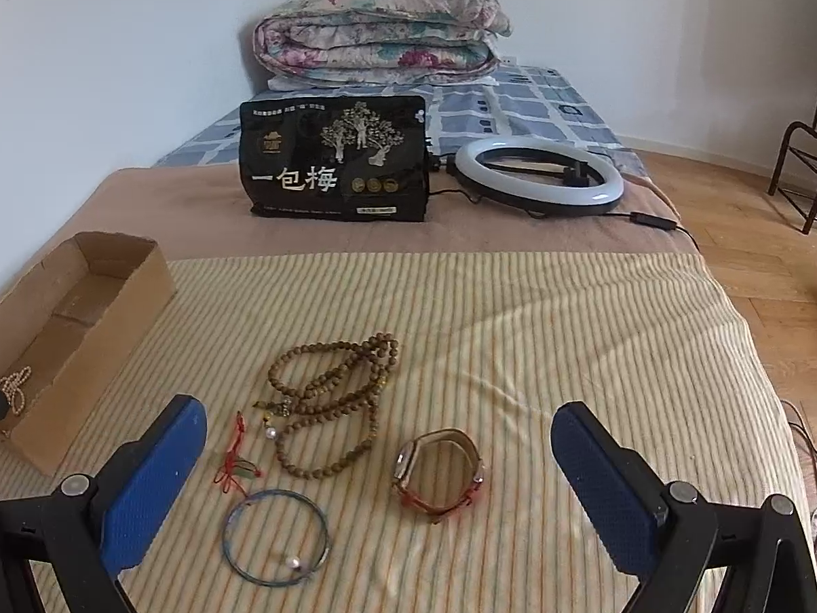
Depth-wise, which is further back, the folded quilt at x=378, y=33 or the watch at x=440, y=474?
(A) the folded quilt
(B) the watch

(A) the folded quilt

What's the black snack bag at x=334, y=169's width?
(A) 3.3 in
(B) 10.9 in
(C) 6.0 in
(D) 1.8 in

(C) 6.0 in

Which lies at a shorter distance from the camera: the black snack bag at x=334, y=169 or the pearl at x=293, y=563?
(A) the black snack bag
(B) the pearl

(B) the pearl

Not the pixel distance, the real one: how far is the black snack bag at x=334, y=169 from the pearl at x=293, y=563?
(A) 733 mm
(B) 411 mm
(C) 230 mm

(B) 411 mm

